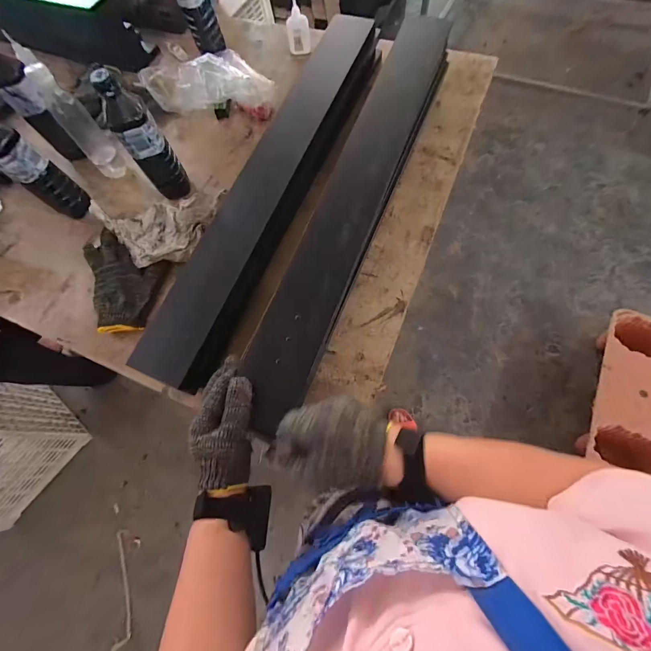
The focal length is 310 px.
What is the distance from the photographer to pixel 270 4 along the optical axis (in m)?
1.21

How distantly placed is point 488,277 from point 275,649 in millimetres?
1314

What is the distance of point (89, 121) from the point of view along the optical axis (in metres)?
0.57

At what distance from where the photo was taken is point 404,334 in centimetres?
123.4

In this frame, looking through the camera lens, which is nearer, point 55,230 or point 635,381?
point 55,230

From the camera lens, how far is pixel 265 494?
1.311 ft

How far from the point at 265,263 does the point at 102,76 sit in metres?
0.33

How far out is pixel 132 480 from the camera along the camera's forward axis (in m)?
1.12

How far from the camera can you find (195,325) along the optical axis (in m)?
0.43

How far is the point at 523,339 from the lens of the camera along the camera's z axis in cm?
120.6

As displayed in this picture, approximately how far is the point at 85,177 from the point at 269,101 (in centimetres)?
40.8

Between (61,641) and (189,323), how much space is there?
1305 millimetres

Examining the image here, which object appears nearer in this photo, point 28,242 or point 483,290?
point 28,242

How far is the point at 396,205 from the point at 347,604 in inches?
21.63

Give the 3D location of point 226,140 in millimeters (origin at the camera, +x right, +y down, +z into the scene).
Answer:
(-206, -387, 652)

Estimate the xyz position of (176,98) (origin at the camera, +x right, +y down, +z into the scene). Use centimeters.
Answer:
(-32.1, -48.9, 67.0)

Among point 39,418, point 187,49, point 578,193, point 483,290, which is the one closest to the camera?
point 187,49

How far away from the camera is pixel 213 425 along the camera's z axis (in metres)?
0.36

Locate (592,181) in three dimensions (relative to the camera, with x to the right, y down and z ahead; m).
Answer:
(1.198, -0.648, 1.398)

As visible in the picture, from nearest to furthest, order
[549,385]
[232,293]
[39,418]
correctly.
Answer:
1. [232,293]
2. [39,418]
3. [549,385]

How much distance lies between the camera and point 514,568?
17.6 cm

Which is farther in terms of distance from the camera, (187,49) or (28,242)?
(187,49)

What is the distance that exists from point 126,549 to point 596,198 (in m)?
2.26
